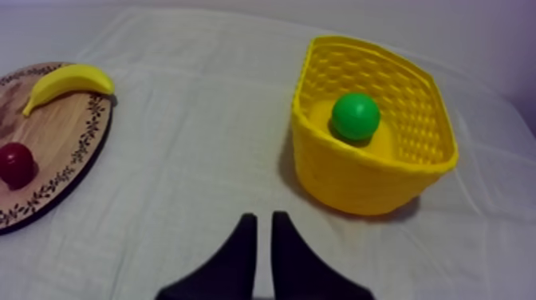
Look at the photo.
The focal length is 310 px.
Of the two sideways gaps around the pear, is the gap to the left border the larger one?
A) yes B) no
A

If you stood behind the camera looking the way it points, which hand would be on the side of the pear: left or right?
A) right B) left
A

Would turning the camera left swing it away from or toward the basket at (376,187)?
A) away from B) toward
A

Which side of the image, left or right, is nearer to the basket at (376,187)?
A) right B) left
A

